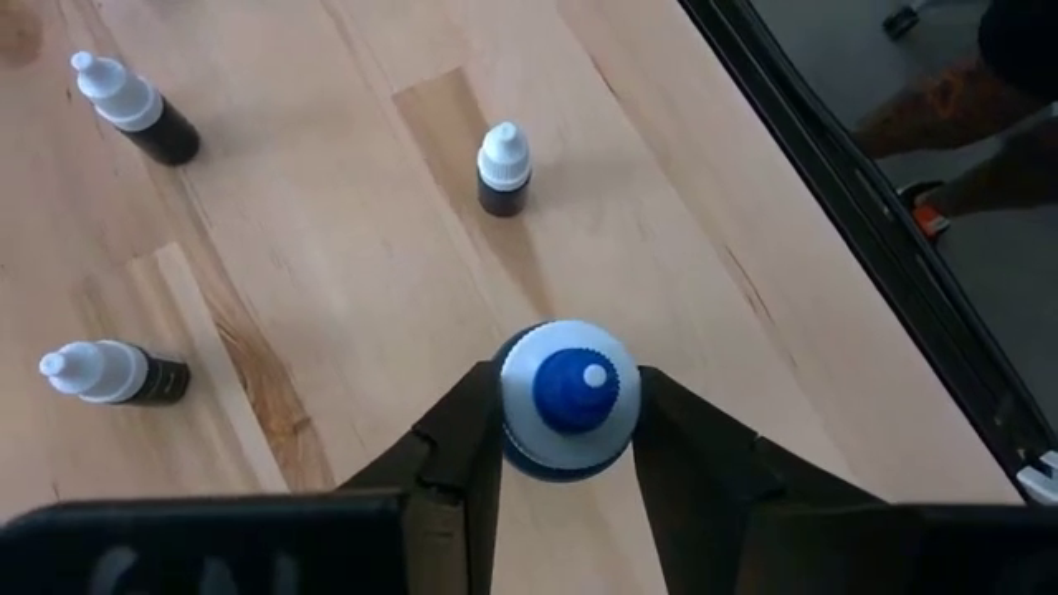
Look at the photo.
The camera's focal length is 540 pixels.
Query: Would you say the cap near (505, 167) is wider than 3 cm? (yes/no)
Result: No
Query: What's the z-distance of the cap near (505, 167) from the camera?
Result: 16.9 cm
Query: How long would a straight line from the cap near (505, 167) to the blue-tipped bottle near (567, 366) be?
Result: 9.9 cm
